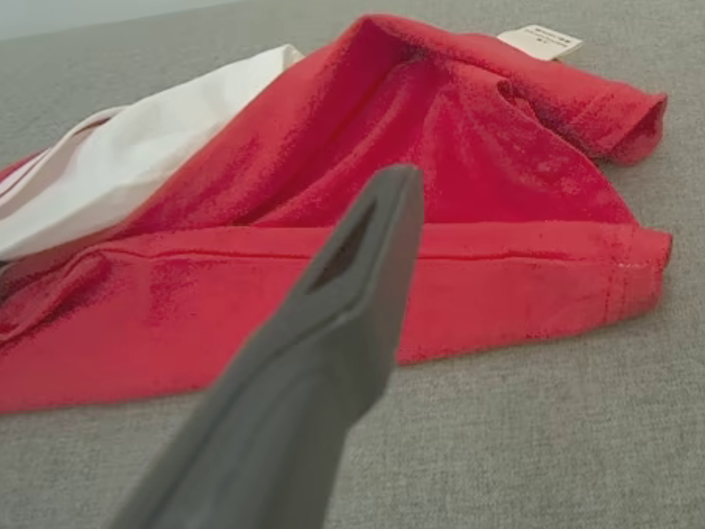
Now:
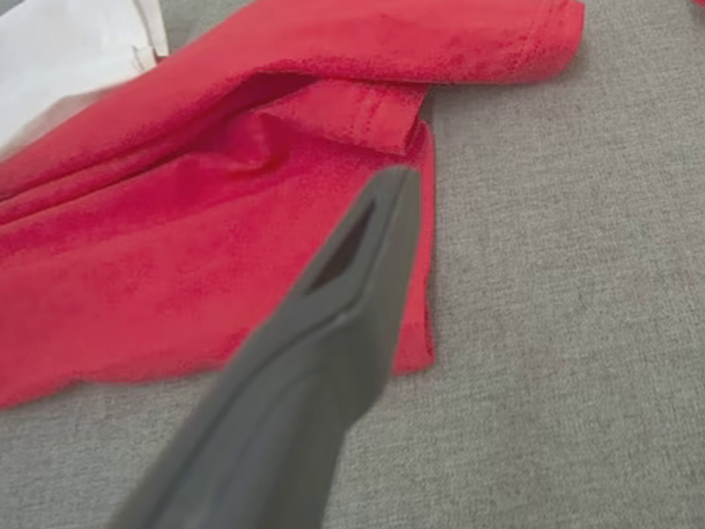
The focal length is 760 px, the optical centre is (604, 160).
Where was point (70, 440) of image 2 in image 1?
hidden
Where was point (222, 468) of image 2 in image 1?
on the gripper
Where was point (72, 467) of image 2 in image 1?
hidden
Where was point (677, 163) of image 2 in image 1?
out of view
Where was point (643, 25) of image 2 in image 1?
out of view
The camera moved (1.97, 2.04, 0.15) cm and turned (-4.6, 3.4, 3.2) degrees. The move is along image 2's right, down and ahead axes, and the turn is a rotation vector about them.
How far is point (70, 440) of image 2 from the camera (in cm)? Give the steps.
Match in image 1: hidden, so can't triangulate
Estimated depth ≈ 20.6 cm
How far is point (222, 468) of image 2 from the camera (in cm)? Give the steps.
Match in image 1: it moves with the camera, so can't triangulate
Estimated depth ≈ 6.4 cm
